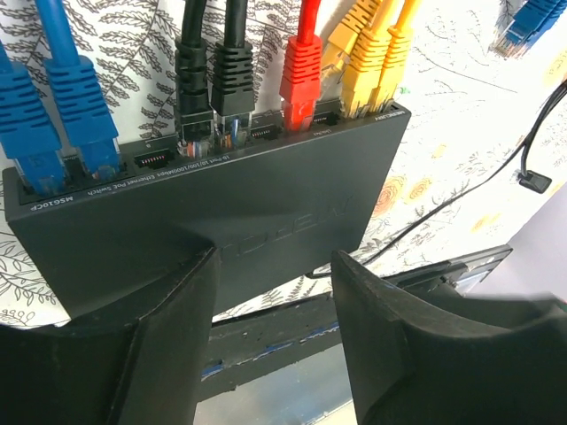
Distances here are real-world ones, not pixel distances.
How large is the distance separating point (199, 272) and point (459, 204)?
12.42 inches

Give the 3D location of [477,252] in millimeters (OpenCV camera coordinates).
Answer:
(314, 58, 539)

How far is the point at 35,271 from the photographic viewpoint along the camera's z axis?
13.8cm

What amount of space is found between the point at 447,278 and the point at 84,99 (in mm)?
524

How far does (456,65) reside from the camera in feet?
0.647

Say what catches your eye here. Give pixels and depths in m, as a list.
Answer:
- red plug (300, 76): 0.122 m
- loose blue plug (532, 21): 0.180 m
- switch (221, 204): 0.130 m

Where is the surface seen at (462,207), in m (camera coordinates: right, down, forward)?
(0.197, -0.009, 0.364)

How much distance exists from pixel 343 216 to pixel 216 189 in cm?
8.0

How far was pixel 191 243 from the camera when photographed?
135mm

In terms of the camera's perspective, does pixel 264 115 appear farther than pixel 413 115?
No

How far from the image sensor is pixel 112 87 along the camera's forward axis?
10.9cm

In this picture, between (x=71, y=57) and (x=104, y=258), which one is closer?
(x=71, y=57)

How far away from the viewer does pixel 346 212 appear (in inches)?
7.10

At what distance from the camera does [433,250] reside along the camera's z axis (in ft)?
1.333

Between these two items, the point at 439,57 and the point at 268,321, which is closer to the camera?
the point at 439,57

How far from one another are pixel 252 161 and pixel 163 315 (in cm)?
6.4

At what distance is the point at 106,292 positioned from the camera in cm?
12.6

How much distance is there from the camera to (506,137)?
0.996 ft
